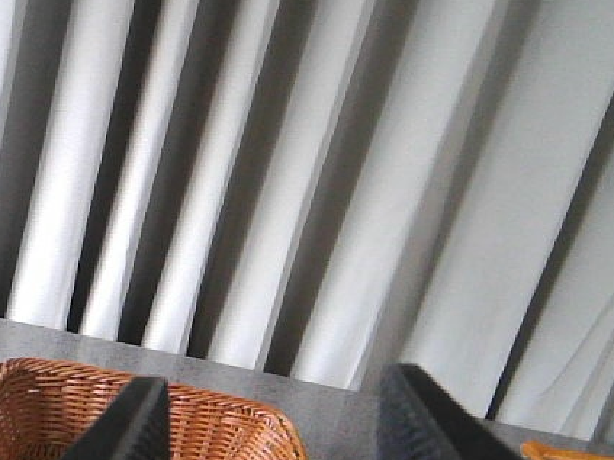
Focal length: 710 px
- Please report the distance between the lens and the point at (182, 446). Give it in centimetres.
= 57.9
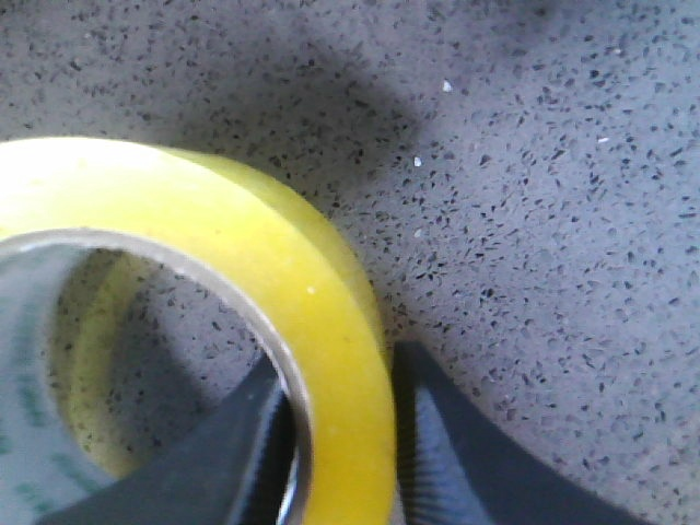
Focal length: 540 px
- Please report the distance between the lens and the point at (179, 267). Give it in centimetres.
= 8.8
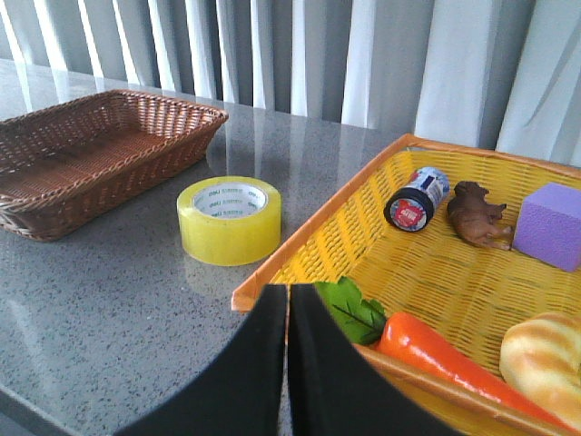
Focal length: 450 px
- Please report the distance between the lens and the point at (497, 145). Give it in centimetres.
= 74.1
